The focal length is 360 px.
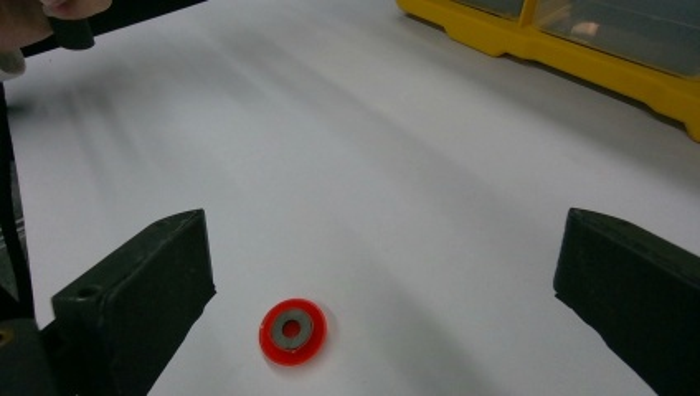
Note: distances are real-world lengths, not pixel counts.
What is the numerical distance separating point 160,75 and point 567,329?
1.173ft

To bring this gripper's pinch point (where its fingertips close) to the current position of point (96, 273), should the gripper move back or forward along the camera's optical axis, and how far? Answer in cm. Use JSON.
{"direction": "back", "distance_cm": 4.8}

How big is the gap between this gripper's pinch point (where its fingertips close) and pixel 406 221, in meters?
0.081

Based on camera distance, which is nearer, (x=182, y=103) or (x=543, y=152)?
(x=543, y=152)

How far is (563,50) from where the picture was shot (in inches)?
9.67

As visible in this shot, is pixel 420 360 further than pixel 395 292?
No

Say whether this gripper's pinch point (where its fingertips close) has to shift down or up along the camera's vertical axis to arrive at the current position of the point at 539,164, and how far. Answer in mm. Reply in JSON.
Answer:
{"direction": "up", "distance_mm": 26}

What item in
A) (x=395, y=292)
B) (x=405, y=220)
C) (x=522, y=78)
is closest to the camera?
(x=395, y=292)

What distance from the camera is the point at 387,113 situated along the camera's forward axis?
0.255 meters

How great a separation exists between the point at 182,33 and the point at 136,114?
0.146 meters

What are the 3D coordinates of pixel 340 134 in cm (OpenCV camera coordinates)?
(-0.6, -4.3, 24.4)

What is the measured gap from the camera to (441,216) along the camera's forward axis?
0.190 meters

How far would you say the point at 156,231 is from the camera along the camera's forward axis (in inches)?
3.09

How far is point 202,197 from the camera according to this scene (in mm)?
218

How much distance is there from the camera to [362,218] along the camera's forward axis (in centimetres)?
19.5

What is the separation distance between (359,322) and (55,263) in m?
0.172

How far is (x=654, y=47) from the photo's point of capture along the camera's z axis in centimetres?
21.2

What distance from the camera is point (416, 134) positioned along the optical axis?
0.237 metres

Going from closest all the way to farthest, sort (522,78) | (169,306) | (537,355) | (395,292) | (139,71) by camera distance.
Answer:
(169,306), (537,355), (395,292), (522,78), (139,71)

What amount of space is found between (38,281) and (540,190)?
0.274 m

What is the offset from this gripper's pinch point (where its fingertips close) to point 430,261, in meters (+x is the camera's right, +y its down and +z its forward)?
(0.030, 0.024, 0.062)

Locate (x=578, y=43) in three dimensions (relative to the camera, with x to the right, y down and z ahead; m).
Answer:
(0.158, -0.106, 0.245)

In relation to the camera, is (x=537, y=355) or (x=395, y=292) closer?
(x=537, y=355)

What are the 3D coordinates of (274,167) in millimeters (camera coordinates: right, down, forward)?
(-47, -19, 229)

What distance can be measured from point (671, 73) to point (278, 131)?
0.805 feet

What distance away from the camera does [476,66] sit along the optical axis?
0.284 meters

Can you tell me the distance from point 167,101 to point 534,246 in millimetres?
287
